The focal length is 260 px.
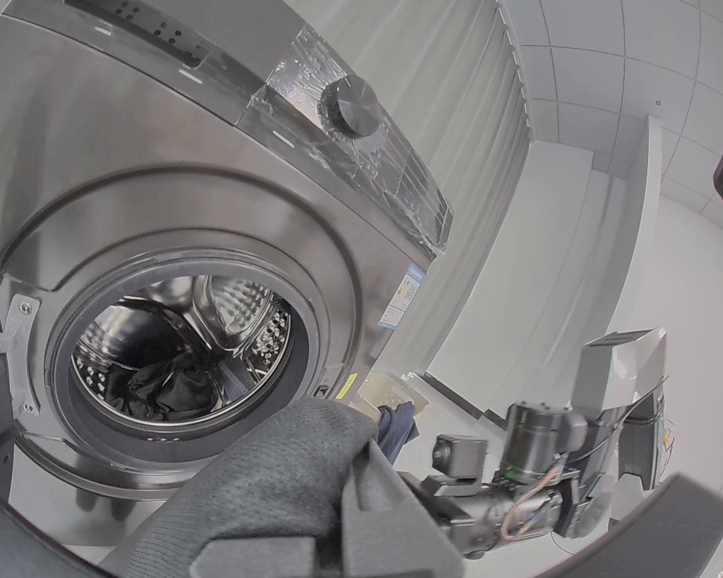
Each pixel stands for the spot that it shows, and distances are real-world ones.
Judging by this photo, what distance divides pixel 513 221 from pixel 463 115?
1.392 meters

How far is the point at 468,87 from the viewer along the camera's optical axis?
1.150m

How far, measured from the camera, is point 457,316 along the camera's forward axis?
7.785ft

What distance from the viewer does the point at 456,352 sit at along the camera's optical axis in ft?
7.634

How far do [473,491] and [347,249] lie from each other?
256 millimetres

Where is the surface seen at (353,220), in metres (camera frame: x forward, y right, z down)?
(0.275, -0.008, -0.076)

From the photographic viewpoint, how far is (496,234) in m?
2.314

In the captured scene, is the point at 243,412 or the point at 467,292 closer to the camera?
the point at 243,412

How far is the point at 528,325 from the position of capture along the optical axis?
6.774 ft

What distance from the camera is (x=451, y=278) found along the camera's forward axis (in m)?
1.939

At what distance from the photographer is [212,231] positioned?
0.612ft

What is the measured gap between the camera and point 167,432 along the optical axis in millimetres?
286

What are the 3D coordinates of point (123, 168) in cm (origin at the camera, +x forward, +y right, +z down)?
(11.1, -15.2, -7.9)

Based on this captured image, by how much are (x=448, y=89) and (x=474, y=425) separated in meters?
2.311

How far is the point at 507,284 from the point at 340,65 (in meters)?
2.436

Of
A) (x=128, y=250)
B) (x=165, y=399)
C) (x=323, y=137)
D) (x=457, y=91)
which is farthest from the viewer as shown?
(x=457, y=91)

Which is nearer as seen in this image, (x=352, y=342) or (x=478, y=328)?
(x=352, y=342)

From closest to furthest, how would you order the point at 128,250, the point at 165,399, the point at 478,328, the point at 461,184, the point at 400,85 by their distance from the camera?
the point at 128,250
the point at 165,399
the point at 400,85
the point at 461,184
the point at 478,328

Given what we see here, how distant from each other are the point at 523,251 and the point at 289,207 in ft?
8.259

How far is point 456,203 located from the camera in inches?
59.78

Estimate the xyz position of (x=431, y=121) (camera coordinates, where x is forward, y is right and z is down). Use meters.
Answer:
(1.052, 0.349, -0.776)

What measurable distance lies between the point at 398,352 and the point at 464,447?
1.777 m

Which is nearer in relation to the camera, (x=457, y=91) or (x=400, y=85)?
(x=400, y=85)
